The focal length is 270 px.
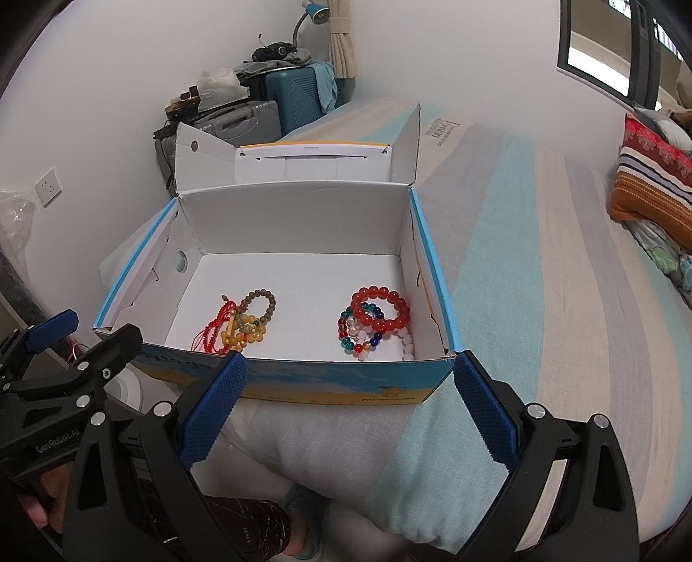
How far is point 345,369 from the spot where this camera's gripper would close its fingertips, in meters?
0.053

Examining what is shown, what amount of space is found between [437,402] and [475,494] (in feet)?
0.378

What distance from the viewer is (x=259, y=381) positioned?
0.205 meters

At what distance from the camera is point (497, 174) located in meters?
0.661

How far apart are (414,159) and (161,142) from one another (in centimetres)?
82.8

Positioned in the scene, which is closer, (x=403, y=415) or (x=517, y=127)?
(x=403, y=415)

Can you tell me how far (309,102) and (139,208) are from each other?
2.687 feet

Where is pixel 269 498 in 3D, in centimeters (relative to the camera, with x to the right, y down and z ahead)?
(-24.5, 62.9, 55.5)

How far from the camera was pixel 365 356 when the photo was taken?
0.945ft

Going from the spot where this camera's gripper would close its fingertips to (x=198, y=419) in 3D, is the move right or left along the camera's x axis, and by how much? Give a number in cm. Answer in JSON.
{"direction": "left", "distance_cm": 5.0}

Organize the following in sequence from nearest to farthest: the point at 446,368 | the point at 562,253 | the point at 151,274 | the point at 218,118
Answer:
the point at 446,368
the point at 151,274
the point at 562,253
the point at 218,118

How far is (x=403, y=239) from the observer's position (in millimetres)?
368

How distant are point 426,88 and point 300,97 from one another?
580mm

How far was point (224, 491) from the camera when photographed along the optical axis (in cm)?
55.2

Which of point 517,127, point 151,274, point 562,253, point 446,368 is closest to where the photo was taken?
point 446,368

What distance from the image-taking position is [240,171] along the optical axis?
1.697 ft

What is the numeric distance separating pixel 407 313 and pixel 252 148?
1.568 ft

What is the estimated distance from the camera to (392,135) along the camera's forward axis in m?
0.820

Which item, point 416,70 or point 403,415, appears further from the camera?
point 416,70

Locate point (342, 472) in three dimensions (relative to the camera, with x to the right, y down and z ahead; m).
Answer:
(-0.011, 0.188, 0.214)

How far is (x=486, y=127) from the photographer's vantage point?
90.8 cm

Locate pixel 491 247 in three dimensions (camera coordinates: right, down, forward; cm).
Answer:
(24.4, -6.1, 42.4)

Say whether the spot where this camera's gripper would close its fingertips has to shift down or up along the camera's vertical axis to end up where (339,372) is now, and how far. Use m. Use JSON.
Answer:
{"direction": "down", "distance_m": 0.028}

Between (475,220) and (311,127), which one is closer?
(475,220)

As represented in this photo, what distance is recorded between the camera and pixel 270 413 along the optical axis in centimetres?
25.0

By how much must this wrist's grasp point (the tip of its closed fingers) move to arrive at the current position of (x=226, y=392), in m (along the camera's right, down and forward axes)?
(-0.049, 0.005, -0.043)

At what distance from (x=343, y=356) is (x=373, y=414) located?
7.4 cm
